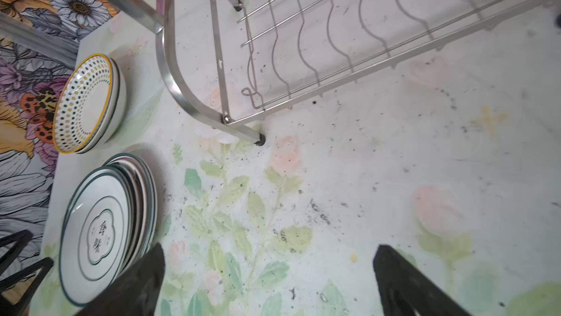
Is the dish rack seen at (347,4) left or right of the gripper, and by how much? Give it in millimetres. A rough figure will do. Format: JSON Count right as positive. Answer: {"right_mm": 105}
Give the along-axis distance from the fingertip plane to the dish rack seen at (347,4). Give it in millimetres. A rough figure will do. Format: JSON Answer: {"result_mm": 258}
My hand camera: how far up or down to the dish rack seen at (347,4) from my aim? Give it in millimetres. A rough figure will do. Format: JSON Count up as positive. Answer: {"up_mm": 104}
